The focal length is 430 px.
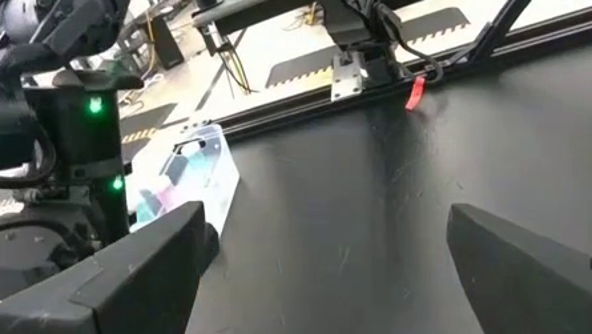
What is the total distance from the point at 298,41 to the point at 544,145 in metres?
3.298

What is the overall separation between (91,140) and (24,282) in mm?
96

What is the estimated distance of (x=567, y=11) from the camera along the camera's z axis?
628 mm

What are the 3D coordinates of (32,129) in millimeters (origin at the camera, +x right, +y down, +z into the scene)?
(-164, -23, 263)

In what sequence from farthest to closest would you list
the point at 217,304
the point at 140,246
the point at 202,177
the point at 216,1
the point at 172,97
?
the point at 172,97 → the point at 216,1 → the point at 202,177 → the point at 217,304 → the point at 140,246

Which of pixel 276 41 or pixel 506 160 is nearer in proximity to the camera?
pixel 506 160

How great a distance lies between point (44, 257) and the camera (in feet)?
0.810

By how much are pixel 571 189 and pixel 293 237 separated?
0.903 feet

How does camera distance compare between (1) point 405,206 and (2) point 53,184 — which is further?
(1) point 405,206

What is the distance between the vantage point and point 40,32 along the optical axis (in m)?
0.258

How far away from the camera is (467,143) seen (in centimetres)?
50.2

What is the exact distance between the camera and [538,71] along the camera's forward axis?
1.860 feet

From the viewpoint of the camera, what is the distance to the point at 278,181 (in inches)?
22.96

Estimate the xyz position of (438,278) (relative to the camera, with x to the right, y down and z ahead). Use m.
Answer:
(0.121, 0.095, 0.374)

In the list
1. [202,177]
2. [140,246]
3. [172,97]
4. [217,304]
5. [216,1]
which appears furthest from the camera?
[172,97]

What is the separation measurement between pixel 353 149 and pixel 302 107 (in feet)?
0.534

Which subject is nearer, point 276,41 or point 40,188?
point 40,188

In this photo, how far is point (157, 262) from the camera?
0.078 m

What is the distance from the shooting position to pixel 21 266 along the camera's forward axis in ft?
0.794

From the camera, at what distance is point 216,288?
46.3 centimetres

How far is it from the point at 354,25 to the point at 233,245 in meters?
0.329

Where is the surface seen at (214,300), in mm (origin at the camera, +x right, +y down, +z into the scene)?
(-84, 137, 450)

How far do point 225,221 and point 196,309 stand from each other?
0.131 metres
